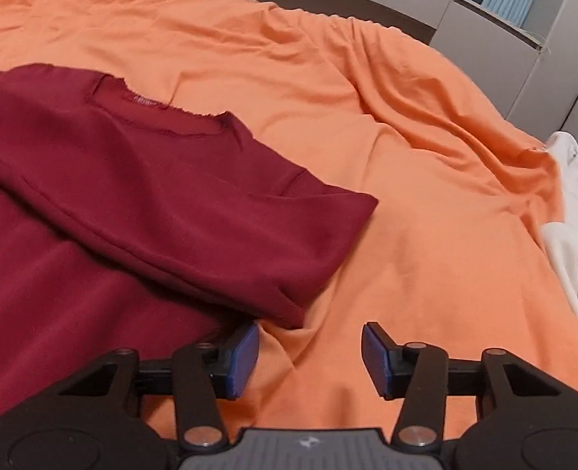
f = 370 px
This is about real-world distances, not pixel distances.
distance from pixel x=546, y=330 to pixel x=65, y=351: 0.295m
range pixel x=508, y=16 to pixel x=467, y=154: 1.683m
pixel x=508, y=16 depth estimate: 1.458m
extra camera distance pixel x=577, y=1 compared to pixel x=65, y=351: 0.871m
3D distance between pixel x=188, y=116 and pixel x=426, y=232: 0.257m
pixel x=467, y=154 observed depth: 0.526m
